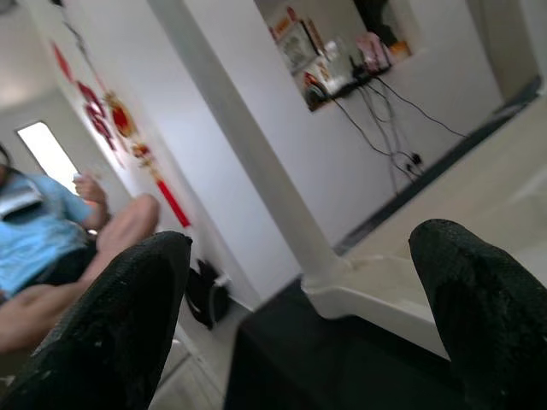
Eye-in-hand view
Input: Compute the depth of the surface at (260,313) in camera coordinates. [mm] Answer in a sentence.
Output: I'd estimate 493mm.
Input: How far away from the viewer does the surface at (513,389) sit? [mm] Answer in a sentence.
Output: Its depth is about 61mm.
Input: i need the depth for the surface at (479,299)
[mm] Tell me briefly.
Output: Approximately 68mm.
Input: From where the camera stands, is the surface at (355,325) or the surface at (498,387) closer? Answer in a sentence.
Output: The closer one is the surface at (498,387).
Input: does the camera sit more than 120mm from the surface at (155,289)
Output: No.
Input: Depth reading at the surface at (160,314)? [mm] Tell me briefly.
Output: About 77mm.
Input: how far is the surface at (155,289) from the surface at (160,314) in real life
[mm] Tell me briefly.
Output: approx 7mm
Input: In the actual world, the surface at (355,325) is how far from the surface at (513,389)? [mm] Answer in a sentence.
Output: They're about 317mm apart.
